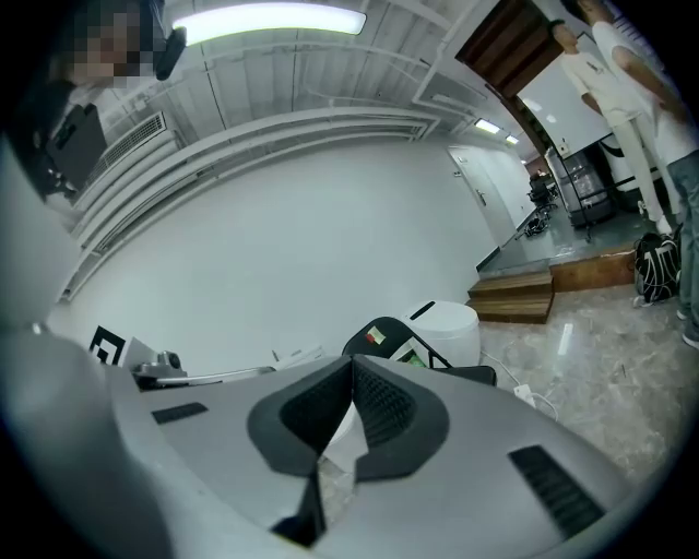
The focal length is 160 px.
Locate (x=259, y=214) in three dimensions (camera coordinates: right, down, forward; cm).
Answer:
(-88.5, -58.5, 144.4)

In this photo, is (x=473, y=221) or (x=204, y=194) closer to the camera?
(x=204, y=194)

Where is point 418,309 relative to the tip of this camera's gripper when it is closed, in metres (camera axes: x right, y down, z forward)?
(0.612, 0.257, 1.272)

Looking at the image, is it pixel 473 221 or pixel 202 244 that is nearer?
pixel 202 244

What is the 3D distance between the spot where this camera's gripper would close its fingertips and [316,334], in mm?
1421

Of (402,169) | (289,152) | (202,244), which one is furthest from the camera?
(402,169)

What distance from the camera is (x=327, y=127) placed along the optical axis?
1.413m

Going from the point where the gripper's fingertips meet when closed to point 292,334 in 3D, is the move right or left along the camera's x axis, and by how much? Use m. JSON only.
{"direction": "left", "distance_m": 0.501}

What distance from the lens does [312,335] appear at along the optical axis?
4.596 ft

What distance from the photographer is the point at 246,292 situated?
131.5 centimetres

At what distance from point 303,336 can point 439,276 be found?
164.2cm

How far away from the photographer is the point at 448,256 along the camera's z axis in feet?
6.325

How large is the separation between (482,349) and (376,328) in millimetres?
1129

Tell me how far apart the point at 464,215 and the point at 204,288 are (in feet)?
11.096

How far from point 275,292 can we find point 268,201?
91.0 centimetres

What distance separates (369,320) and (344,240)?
81.6 cm

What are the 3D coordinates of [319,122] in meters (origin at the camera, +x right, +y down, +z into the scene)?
(-0.324, -1.605, 1.369)

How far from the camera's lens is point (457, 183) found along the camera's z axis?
226.8cm

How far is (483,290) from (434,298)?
2.209 ft

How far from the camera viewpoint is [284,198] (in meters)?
1.528

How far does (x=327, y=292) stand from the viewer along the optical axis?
4.895ft

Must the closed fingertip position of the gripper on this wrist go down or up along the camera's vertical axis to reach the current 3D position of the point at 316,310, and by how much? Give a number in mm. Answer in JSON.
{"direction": "down", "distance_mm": 271}

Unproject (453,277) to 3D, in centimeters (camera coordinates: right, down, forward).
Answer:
(131.5, 4.4, 189.9)

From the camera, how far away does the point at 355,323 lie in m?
1.510

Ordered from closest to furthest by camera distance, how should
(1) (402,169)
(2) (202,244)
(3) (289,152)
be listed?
(2) (202,244) < (3) (289,152) < (1) (402,169)

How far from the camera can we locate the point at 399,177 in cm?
194.1

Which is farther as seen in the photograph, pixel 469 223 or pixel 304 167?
pixel 469 223
